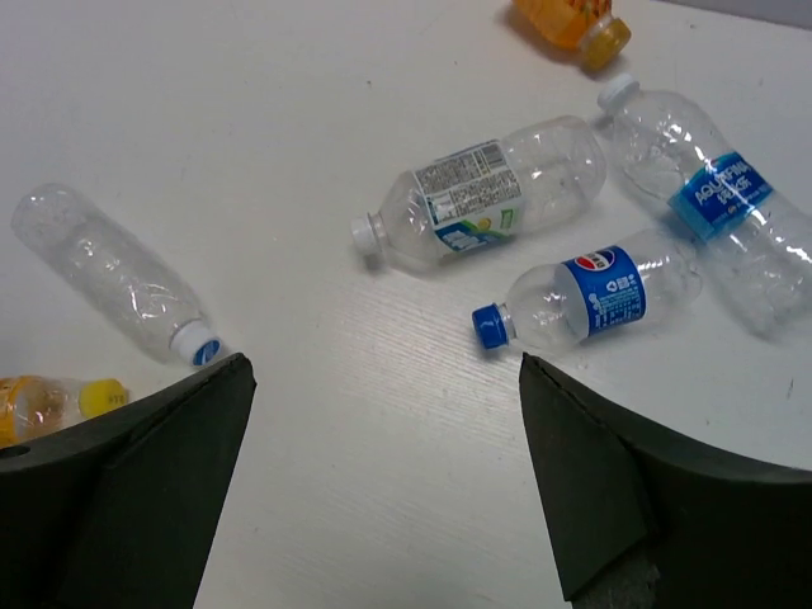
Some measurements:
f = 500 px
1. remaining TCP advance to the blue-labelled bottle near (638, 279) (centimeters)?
~14.9 cm
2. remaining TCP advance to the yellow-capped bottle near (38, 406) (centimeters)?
~9.6 cm
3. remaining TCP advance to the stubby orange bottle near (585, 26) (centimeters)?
~37.2 cm
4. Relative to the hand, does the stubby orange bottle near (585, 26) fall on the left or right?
Right
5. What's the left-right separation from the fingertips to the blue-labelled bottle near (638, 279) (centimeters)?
Right by 16.3 cm
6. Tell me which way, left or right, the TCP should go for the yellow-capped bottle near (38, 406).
Left
